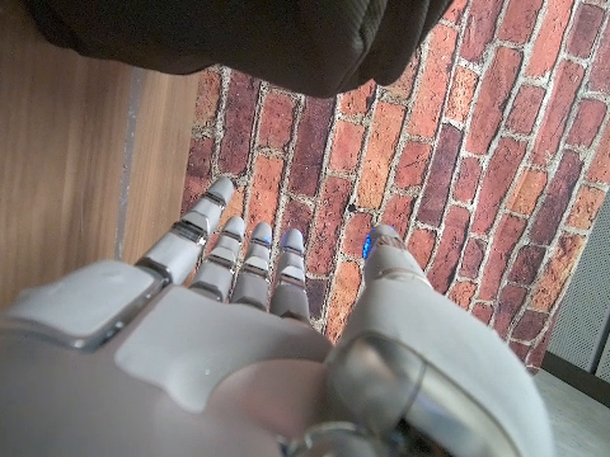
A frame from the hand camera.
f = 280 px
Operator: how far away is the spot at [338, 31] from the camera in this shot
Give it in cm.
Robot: 9.8
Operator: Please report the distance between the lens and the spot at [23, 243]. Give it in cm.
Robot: 13.4
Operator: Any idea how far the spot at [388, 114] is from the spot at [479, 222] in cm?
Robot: 30.5
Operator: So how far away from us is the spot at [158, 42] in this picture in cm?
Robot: 10.0
